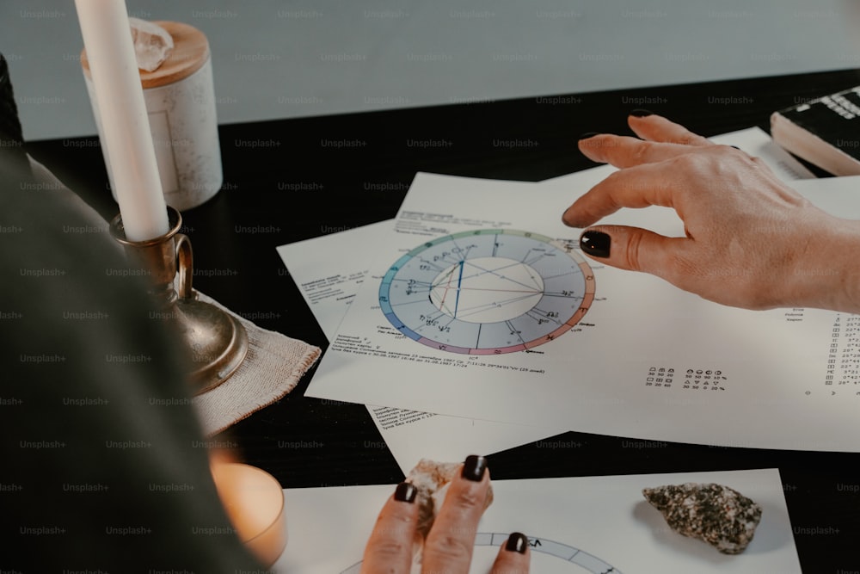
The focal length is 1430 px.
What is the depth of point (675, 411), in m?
0.82
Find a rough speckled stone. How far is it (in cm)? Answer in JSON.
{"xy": [708, 514], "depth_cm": 74.9}
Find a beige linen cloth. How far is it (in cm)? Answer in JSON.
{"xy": [256, 367], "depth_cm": 86.8}
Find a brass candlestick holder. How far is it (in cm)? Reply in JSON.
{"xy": [186, 306], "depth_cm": 85.1}
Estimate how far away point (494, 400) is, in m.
0.84
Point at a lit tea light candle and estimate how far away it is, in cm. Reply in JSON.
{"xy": [253, 508], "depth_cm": 75.9}
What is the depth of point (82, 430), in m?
0.55
